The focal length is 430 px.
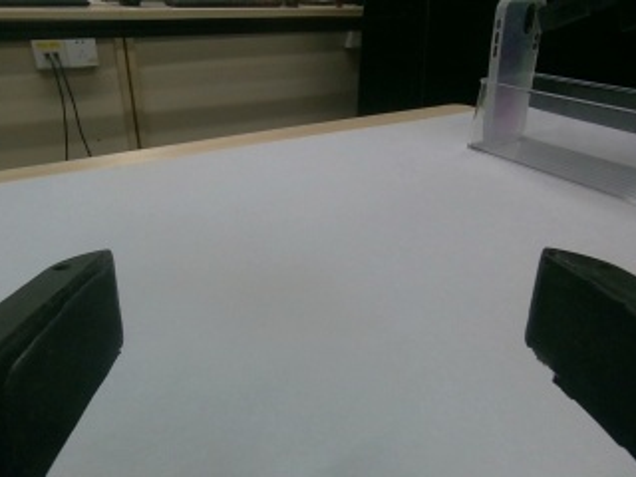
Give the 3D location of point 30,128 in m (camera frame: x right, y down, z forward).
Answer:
(-0.863, -0.332, 1.219)

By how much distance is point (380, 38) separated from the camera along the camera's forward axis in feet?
4.605

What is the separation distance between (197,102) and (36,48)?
1.735ft

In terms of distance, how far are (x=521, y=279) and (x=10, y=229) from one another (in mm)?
346

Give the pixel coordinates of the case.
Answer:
[515, 70]

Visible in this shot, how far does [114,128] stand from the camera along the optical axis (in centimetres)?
138.4

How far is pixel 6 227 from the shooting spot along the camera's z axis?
0.287m

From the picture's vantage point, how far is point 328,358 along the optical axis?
0.691 feet

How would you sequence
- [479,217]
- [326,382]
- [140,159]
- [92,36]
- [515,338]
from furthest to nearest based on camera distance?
[92,36] > [140,159] > [479,217] > [515,338] > [326,382]

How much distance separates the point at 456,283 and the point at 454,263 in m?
0.022

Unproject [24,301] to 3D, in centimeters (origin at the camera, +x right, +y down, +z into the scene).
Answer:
(-4.8, 1.0, 6.6)

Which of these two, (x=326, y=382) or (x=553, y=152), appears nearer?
(x=326, y=382)

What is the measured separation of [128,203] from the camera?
0.330m

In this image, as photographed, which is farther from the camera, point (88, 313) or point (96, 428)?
point (96, 428)

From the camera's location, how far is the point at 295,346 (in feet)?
0.707

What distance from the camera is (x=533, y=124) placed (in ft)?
1.425

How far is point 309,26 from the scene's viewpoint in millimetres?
1296

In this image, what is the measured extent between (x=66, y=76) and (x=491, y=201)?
4.324ft
